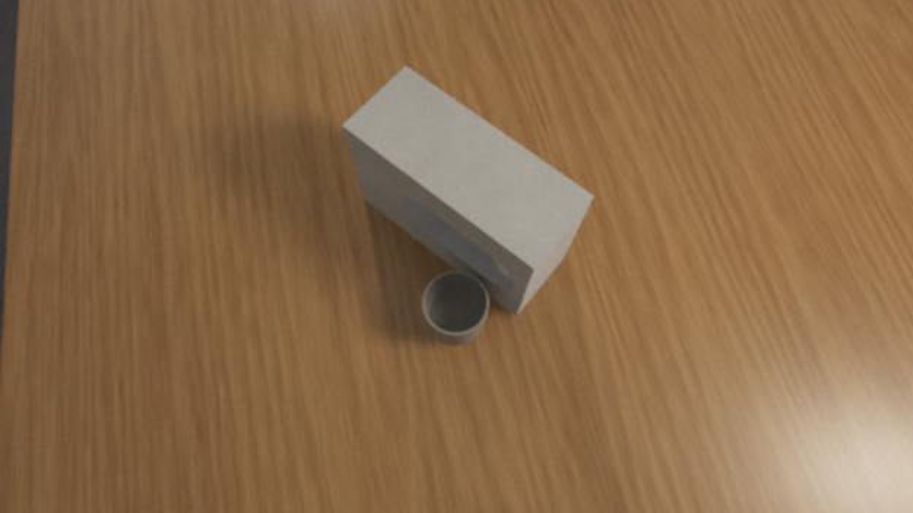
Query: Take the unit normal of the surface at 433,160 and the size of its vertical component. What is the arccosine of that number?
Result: 0°
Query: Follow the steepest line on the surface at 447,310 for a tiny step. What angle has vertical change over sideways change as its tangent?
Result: 0°
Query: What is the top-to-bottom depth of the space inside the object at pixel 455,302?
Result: 22 mm
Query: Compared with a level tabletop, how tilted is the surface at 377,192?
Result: 90°
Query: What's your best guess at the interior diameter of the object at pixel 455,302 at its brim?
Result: 28 mm
